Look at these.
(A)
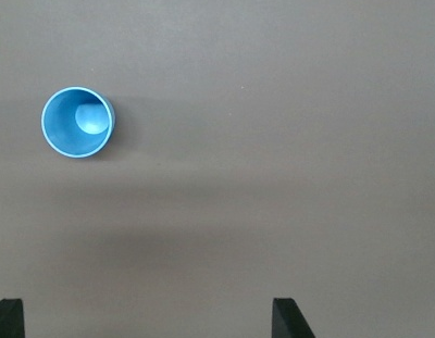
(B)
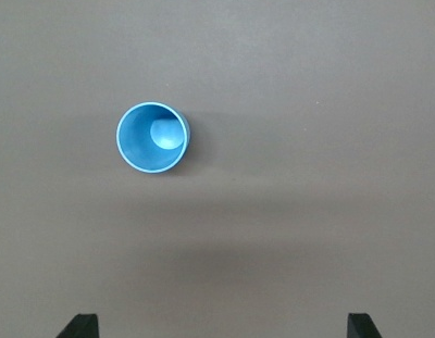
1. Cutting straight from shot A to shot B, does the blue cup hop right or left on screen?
Right
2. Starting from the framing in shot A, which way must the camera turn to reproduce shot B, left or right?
Left
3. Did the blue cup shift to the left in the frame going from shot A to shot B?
No
